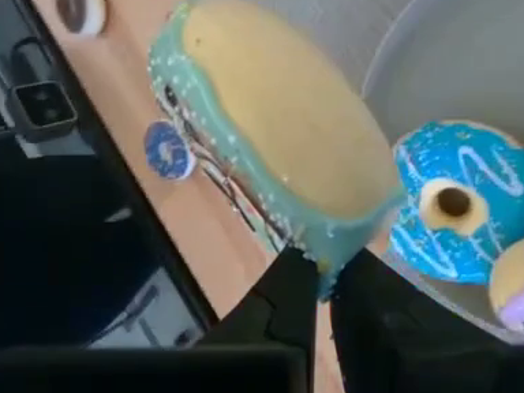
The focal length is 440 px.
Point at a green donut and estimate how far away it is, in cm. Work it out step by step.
Pixel: (266, 127)
Edges: (181, 7), (372, 234)
Apparent size = √((372 - 181)² + (234 - 7)²) = 297 px
Real size ≈ 6.5 cm
Depth = focal length × real size / apparent size = 440 × 6.5 / 297 = 9.6 cm
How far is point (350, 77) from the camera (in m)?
0.26
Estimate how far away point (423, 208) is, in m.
0.21
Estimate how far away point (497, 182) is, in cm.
18.9
